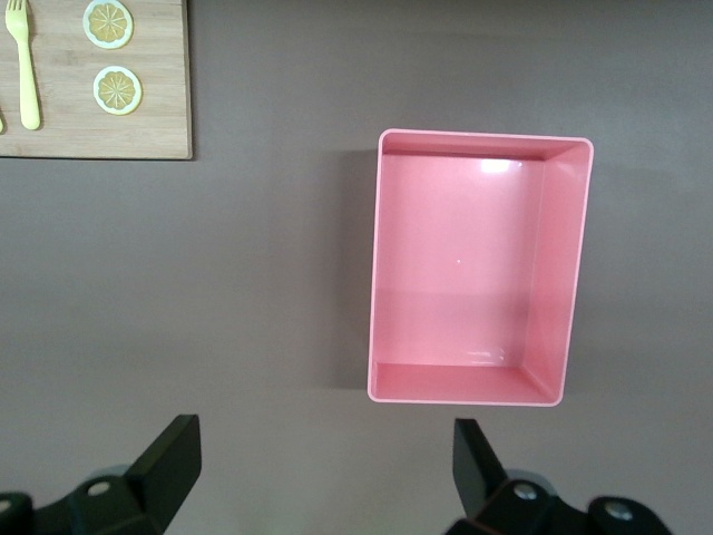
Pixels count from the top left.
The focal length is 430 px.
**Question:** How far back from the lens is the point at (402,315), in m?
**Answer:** about 0.611m

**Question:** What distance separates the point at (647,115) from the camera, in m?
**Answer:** about 0.568m

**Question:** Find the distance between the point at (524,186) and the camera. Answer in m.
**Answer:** about 0.583m

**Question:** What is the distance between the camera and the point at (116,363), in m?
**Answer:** about 0.617m

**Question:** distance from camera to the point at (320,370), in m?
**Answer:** about 0.623m

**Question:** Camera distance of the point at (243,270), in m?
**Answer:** about 0.598m

